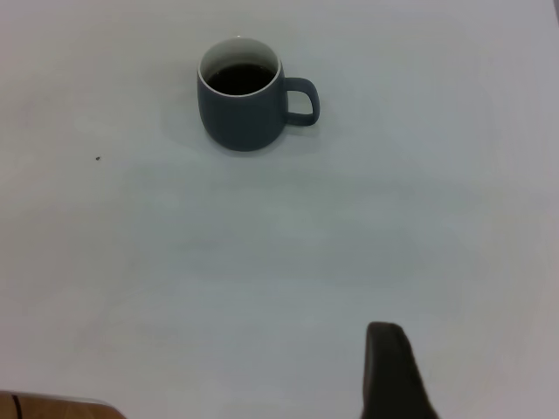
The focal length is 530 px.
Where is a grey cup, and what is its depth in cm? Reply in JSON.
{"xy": [243, 122], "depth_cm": 54.1}
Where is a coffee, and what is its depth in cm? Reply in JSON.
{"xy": [239, 78], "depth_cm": 58.7}
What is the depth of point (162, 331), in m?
0.481
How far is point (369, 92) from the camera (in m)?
0.623
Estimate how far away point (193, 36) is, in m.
0.671
